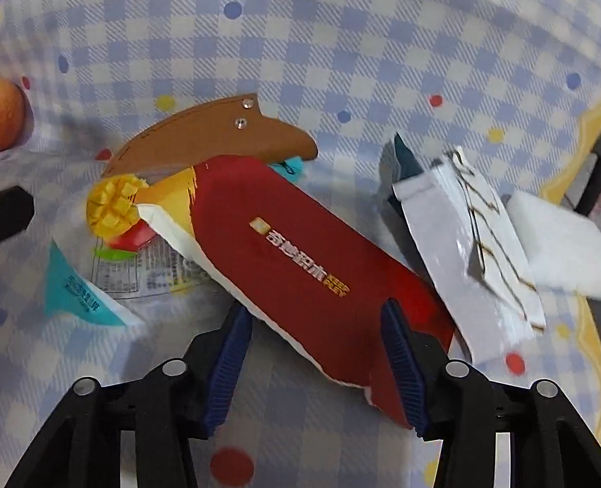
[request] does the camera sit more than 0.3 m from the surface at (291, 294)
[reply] No.
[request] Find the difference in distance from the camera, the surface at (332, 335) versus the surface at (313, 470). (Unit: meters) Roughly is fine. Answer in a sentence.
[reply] The front-to-back separation from the surface at (313, 470) back to the surface at (332, 335) is 0.03 m.
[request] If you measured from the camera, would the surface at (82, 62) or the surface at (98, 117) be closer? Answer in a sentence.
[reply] Of the surface at (98, 117) and the surface at (82, 62), the one nearer the lens is the surface at (82, 62).
